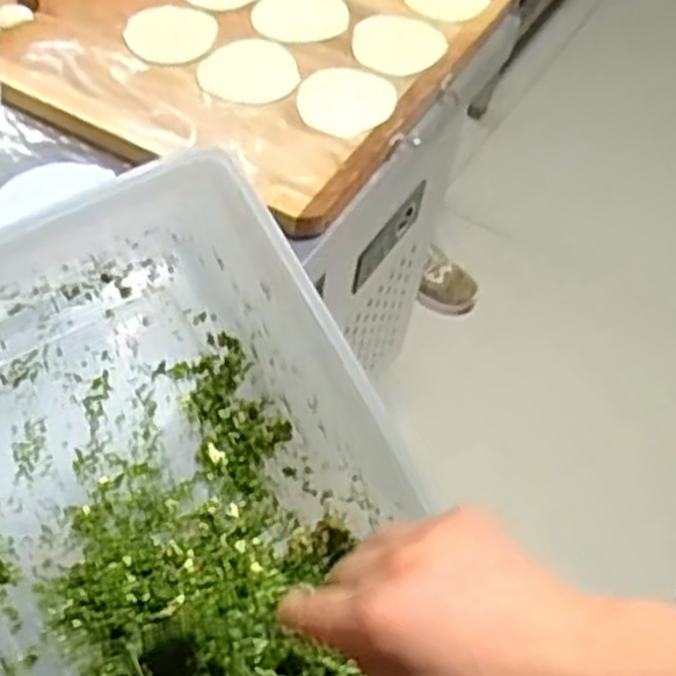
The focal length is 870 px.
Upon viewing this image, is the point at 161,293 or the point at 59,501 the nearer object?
the point at 59,501

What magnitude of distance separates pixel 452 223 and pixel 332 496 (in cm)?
165.2

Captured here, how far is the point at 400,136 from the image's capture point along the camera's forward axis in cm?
90.0

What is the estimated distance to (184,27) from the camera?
3.121 ft

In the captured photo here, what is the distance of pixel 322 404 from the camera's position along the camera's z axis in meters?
0.504

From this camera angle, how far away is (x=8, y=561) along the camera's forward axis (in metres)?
0.470

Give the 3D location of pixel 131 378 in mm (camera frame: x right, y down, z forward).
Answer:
(-128, 25, 528)

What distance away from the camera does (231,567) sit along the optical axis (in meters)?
0.504

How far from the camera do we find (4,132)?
0.893 m

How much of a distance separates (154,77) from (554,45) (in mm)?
1383

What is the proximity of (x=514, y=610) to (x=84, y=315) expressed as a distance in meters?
0.323

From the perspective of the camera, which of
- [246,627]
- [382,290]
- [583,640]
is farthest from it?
[382,290]

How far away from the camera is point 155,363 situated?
0.536 m

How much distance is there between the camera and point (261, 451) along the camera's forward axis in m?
0.538

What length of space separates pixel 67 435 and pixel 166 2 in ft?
2.105

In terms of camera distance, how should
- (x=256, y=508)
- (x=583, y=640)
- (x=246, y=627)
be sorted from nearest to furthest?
1. (x=583, y=640)
2. (x=246, y=627)
3. (x=256, y=508)

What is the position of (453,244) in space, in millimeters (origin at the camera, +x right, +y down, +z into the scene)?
(262, -208, 2162)

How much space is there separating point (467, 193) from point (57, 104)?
1.360 metres

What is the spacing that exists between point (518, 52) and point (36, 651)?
6.072 feet

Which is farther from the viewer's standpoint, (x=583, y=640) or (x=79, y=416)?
(x=79, y=416)

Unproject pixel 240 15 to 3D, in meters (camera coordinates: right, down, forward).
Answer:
(-0.107, -0.330, 0.968)

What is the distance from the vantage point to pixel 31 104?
34.79 inches

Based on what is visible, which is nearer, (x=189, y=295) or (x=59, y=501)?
(x=59, y=501)
